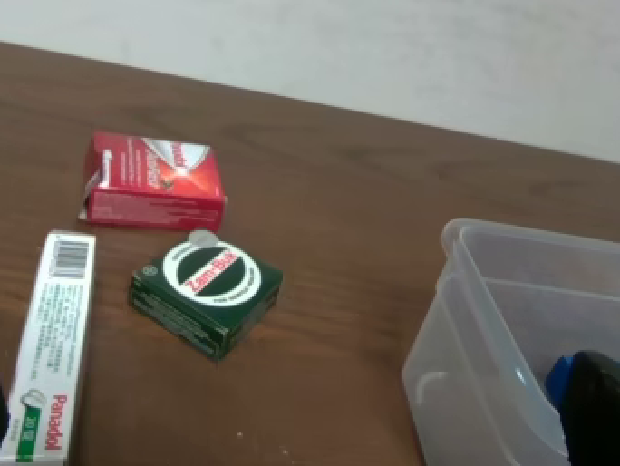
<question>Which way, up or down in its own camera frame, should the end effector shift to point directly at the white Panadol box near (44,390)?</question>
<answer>Down, in its own frame.</answer>
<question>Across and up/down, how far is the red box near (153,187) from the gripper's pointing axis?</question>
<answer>The alignment correction needed for the red box near (153,187) in the tool frame is 7.5 cm to the left and 10.0 cm down.</answer>
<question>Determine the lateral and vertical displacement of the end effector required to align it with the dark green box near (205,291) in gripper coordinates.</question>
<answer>The gripper should go 3.4 cm to the left and 12.3 cm down.</answer>
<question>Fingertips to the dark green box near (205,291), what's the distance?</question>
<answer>22.8 cm, roughly.</answer>
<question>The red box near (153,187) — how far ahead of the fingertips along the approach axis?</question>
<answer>26.6 cm forward.</answer>
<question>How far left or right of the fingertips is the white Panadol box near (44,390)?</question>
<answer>8.3 cm to the left, roughly.</answer>
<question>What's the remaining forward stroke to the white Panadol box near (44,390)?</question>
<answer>Close to 8.9 cm.</answer>
